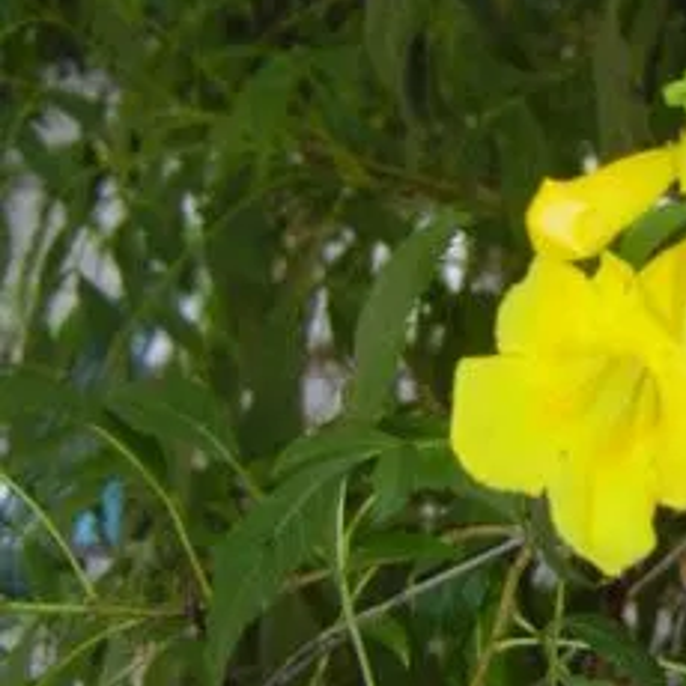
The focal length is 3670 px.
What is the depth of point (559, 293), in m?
0.684
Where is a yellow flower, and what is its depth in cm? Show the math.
Location: (595, 401)
Opposite edges: (589, 559), (603, 257)
Apparent span = √((603 - 589)² + (559 - 257)²) = 302 px
Actual span ≈ 5.7 cm
Depth = focal length · actual span / apparent span = 3670 · 5.7 / 302 = 69.3 cm
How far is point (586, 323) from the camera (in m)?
0.681
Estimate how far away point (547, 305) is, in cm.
68.4
